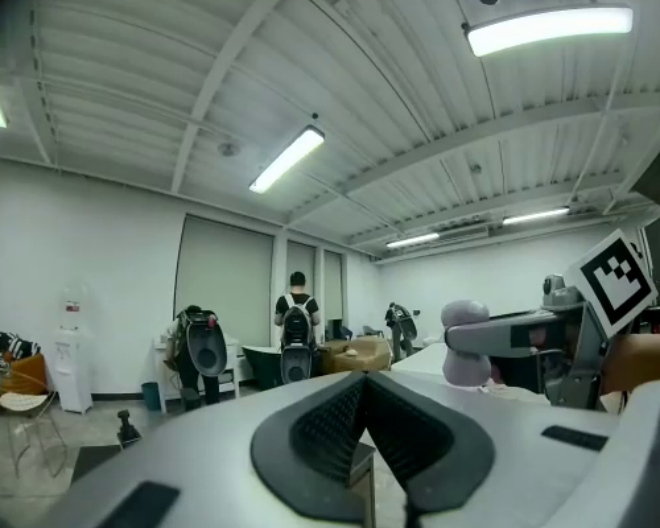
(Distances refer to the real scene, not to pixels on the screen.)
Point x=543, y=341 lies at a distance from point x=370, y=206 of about 11 feet.
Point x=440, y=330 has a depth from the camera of 14 feet.
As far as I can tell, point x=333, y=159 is 7 feet from the camera.
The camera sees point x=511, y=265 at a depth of 11 feet.
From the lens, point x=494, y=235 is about 11 feet away.
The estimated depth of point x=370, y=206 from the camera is 11 feet.
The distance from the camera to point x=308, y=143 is 5 feet.
